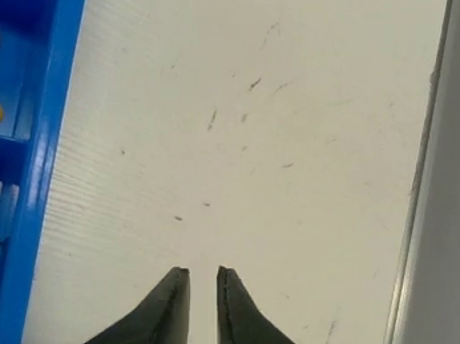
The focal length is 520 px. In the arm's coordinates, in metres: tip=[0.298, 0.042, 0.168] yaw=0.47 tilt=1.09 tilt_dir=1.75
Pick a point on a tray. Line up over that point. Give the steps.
Tray: at (57, 97)
Going straight down, the gripper lands at: (77, 285)
Error right in the picture ≈ -0.030 m
Error up in the picture ≈ 0.072 m
Picture right, in the arm's axes = (cos(yaw), sin(yaw)) = (cos(0.47), sin(0.47)) = (0.892, 0.453)
Picture up, in the arm's axes = (-sin(yaw), cos(yaw)) = (-0.453, 0.892)
Move = error right × picture right + error up × picture up = -0.030 × (0.892, 0.453) + 0.072 × (-0.453, 0.892) = (-0.059, 0.051) m
Target = tip + move = (0.298, 0.042) + (-0.059, 0.051) = (0.239, 0.093) m
Length of the move = √((-0.059)² + 0.051²) = 0.078 m
Lined up before moving (within 0.02 m)? 0.078 ≥ 0.02, so no
